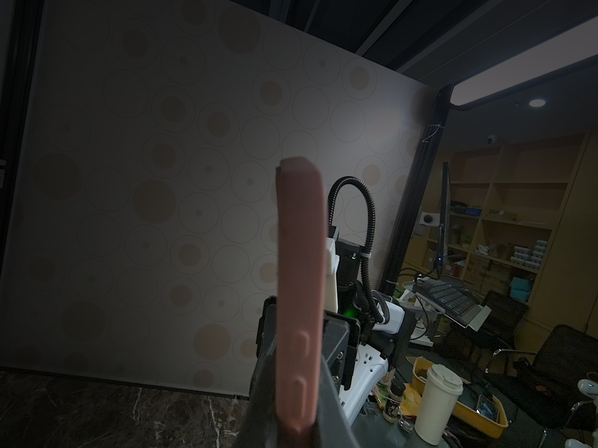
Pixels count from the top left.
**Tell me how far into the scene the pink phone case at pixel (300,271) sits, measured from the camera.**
around 5.7 centimeters

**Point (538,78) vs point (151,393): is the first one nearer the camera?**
yes

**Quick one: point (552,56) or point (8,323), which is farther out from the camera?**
point (8,323)

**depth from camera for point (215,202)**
around 67.3 centimeters

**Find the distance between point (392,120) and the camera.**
around 73.8 centimeters

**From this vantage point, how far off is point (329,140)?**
around 71.0 centimeters

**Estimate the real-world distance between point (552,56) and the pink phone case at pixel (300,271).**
around 68.2 centimeters

